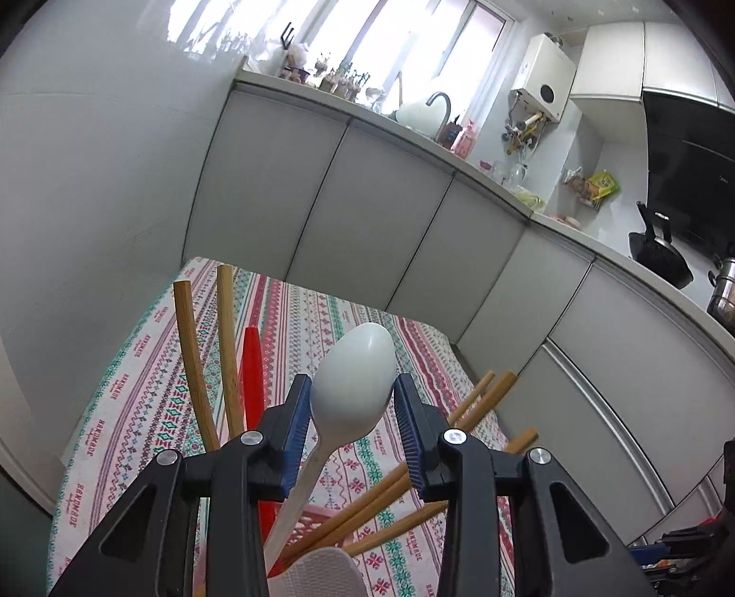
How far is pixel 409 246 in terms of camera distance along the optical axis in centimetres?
104.2

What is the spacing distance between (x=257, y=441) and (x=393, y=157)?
0.964 metres

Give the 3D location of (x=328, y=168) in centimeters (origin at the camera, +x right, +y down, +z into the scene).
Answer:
(-12.3, -42.2, 86.5)

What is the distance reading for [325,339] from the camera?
0.480m

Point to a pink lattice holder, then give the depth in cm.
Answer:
(316, 517), 20.7 cm

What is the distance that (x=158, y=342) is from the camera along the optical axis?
0.293 m

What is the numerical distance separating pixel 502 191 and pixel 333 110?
67.9cm

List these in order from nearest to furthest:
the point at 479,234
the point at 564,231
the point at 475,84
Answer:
1. the point at 564,231
2. the point at 479,234
3. the point at 475,84

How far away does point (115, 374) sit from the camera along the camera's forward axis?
0.220 metres

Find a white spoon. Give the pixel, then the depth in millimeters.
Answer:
(351, 391), 109 millimeters

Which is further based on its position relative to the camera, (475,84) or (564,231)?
(475,84)

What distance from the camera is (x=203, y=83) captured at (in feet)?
1.591

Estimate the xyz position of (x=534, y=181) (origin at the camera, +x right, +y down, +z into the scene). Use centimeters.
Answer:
(98.1, -68.6, 139.5)

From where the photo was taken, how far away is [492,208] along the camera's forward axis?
102.4 centimetres

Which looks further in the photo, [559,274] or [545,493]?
[559,274]

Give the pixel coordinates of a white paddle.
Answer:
[323, 575]

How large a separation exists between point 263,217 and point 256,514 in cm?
96.3

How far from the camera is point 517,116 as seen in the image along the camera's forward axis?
130.4cm

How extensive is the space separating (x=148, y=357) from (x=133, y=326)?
516 millimetres

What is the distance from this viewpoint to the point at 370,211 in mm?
956

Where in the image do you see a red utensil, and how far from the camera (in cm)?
[252, 382], 13.4 cm
